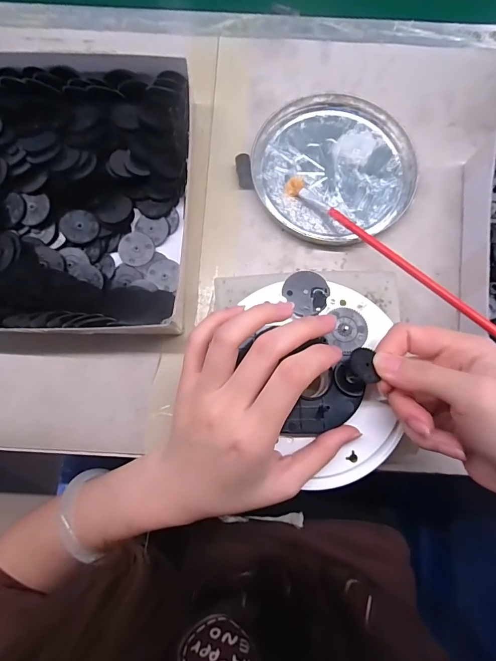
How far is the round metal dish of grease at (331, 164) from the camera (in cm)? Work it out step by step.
Opposite edges: (251, 169), (418, 169)
Physical size: about 13.5 cm
Size in the image = 418 - 251 = 167 px
Focal length: about 360 px
Depth = focal length * physical size / size in the image = 360 * 13.5 / 167 = 29.1 cm
